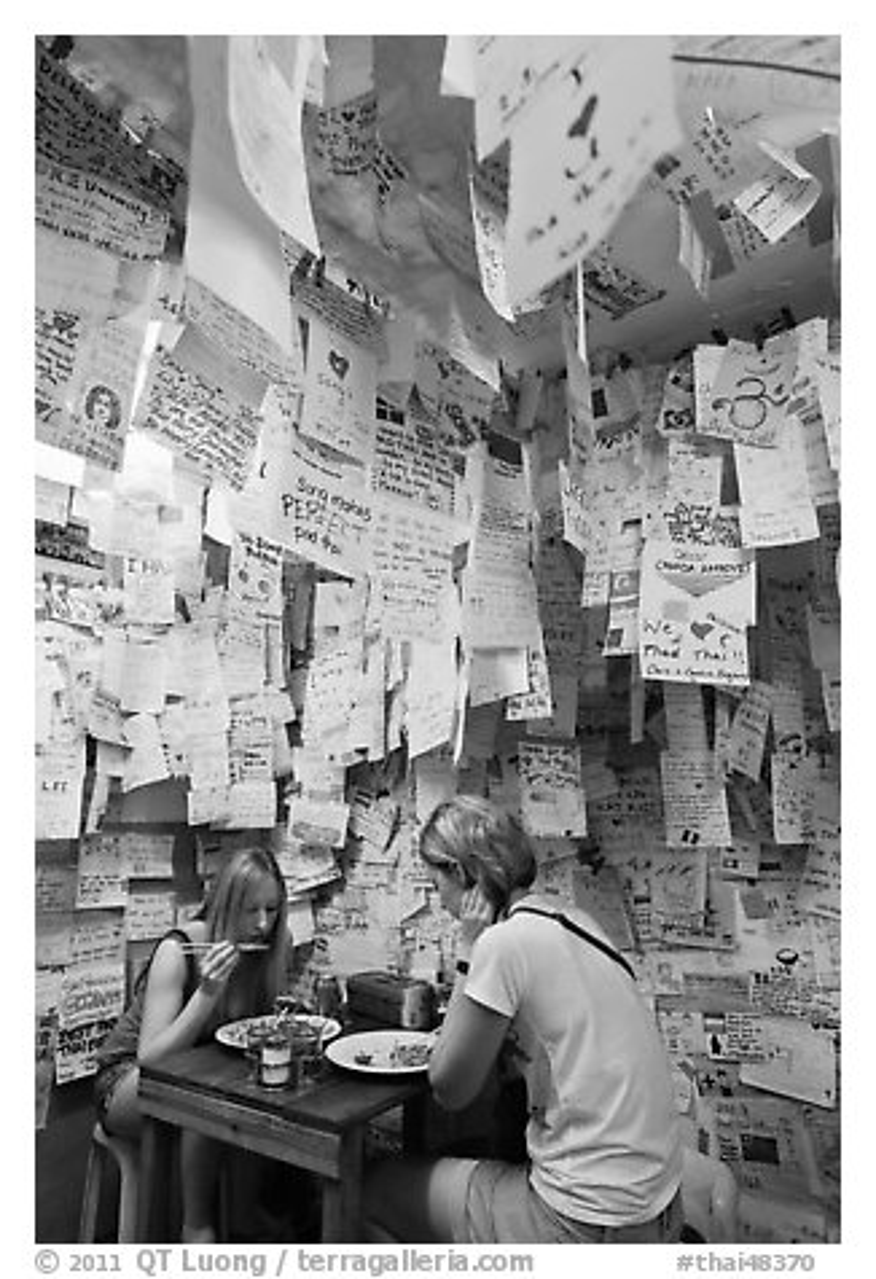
Of the white plate at pixel [270, 1022] and the small wooden table, the one nearer the lens is the small wooden table.
From one end to the other, the white plate at pixel [270, 1022] is roughly 0.26 m.
The small wooden table is approximately 0.50 m in width.
